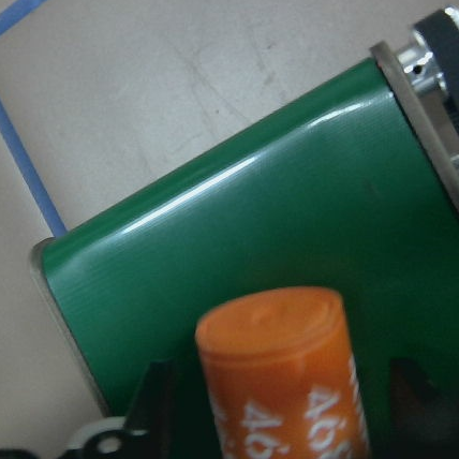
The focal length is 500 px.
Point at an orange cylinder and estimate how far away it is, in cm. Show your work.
Location: (277, 361)
Opposite edges: (209, 394), (354, 366)
Apparent size = sqrt((354 - 209)**2 + (394 - 366)**2) = 148 px
True size ~ 4.3 cm
Depth = focal length * true size / apparent size = 500 * 4.3 / 148 = 14.5 cm
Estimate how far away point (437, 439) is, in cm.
11.3
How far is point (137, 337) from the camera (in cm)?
19.1
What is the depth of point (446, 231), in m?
0.157
